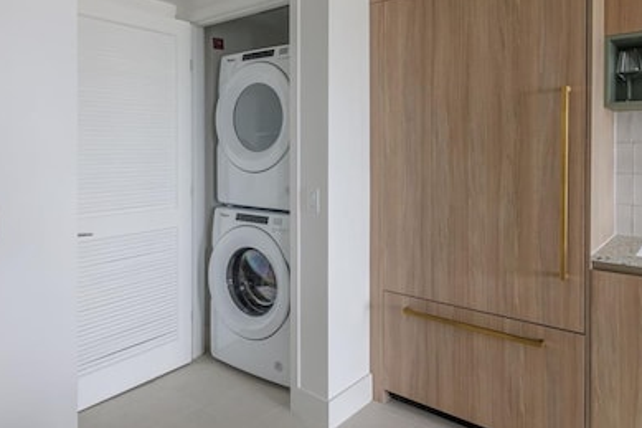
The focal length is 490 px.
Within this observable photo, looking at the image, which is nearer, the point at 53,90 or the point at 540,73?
the point at 53,90

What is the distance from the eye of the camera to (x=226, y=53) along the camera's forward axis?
3037 mm

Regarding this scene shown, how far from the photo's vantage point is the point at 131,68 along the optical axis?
2457mm

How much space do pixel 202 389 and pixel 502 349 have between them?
5.06 ft

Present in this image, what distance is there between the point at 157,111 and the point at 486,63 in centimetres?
170

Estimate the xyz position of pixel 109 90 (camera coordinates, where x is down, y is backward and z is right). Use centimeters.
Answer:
(-63, -237, -108)

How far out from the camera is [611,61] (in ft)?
6.84

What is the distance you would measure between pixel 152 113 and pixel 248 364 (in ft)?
4.99

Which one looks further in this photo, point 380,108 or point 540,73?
point 380,108

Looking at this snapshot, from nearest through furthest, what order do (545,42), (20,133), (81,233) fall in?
(20,133), (545,42), (81,233)

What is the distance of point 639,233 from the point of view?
2.38m

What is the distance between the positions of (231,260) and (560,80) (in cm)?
191

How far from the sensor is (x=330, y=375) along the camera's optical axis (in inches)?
92.3

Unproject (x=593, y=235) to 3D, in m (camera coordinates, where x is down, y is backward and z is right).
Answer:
(0.07, -2.00, 1.05)

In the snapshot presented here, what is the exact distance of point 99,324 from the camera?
245 centimetres

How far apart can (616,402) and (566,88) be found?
3.91ft

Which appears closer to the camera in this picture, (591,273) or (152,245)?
(591,273)

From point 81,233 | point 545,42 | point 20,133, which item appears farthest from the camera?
point 81,233

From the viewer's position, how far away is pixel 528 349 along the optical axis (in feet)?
7.04

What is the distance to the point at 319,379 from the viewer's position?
2.37 meters

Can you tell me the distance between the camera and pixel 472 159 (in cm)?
220

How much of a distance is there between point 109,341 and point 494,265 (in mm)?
1914

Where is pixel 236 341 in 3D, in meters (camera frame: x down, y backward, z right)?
(0.73, -2.89, -0.50)
